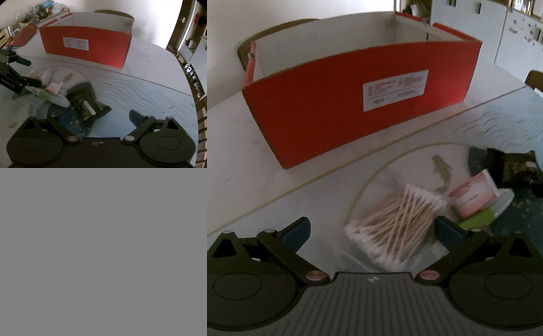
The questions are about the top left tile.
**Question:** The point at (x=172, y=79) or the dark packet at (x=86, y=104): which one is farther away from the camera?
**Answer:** the point at (x=172, y=79)

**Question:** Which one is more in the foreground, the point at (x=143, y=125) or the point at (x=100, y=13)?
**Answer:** the point at (x=143, y=125)

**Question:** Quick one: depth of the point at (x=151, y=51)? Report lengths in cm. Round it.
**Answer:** about 35 centimetres

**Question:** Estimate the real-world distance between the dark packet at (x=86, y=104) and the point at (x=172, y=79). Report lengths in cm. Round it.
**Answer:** about 29 centimetres

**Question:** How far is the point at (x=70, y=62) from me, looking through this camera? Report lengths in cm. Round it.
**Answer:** about 27 centimetres

